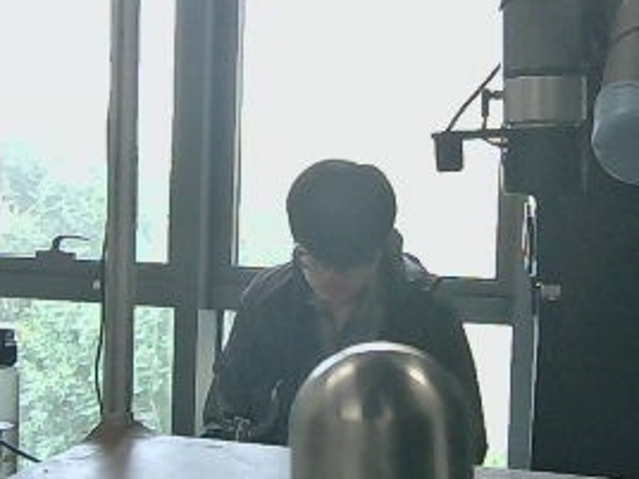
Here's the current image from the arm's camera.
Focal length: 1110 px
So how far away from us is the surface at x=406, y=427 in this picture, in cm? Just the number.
14.1
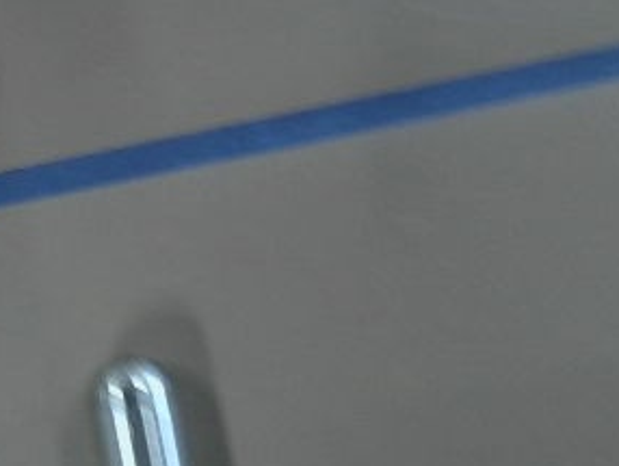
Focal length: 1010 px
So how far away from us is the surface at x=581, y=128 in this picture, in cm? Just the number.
29.7
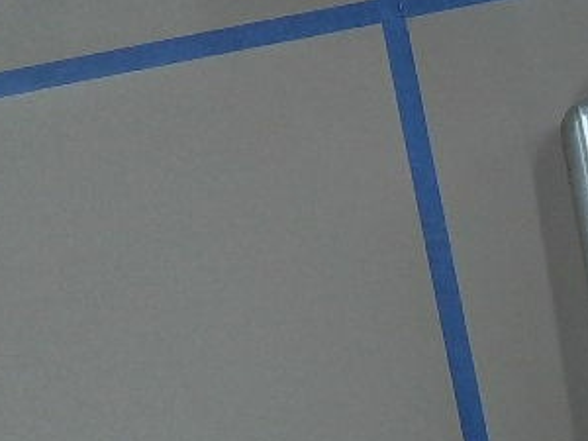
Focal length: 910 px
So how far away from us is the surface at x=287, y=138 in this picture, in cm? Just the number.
36.7
